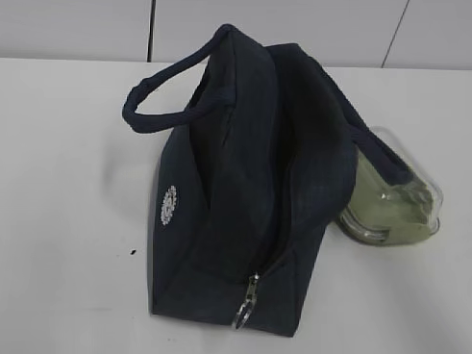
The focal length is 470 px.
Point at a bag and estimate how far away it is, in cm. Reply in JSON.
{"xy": [260, 155], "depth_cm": 32.6}
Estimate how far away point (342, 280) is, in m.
0.466
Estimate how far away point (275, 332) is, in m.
0.406
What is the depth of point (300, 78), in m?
0.348
